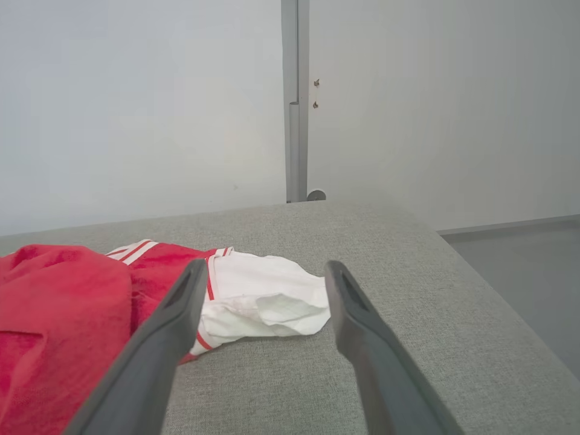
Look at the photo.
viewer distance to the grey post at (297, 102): 523 millimetres
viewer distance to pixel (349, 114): 562 millimetres
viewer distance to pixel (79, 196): 476 millimetres
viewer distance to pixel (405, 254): 319 millimetres
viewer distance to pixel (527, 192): 762 millimetres
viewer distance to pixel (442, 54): 544 millimetres
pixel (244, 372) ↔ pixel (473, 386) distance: 154 millimetres
